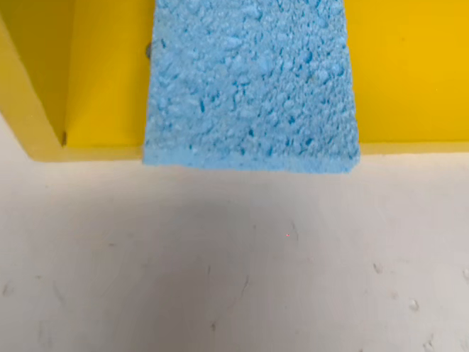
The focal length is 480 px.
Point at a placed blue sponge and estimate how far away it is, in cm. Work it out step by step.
Position in the image: (250, 84)
Opposite edges: (154, 19), (346, 33)
Size in the image = sqrt((346 - 154)**2 + (33 - 19)**2) = 193 px
Physical size ~ 7.4 cm
Depth = focal length * physical size / size in the image = 480 * 7.4 / 193 = 18.4 cm
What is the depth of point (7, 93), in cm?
12.8
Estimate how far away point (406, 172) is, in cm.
20.4
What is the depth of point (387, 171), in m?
0.203
